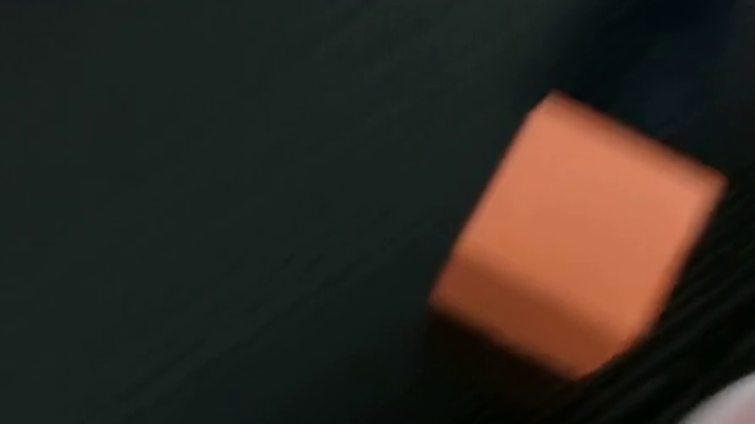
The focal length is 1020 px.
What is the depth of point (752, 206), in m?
0.26
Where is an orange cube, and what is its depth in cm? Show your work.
Pixel: (577, 233)
Edges: (485, 192), (668, 290)
Apparent size = √((668 - 485)² + (290 - 192)²) = 208 px
True size ≈ 4.4 cm
Depth = focal length × true size / apparent size = 1020 × 4.4 / 208 = 21.6 cm
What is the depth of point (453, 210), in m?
0.26
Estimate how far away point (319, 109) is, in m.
0.27
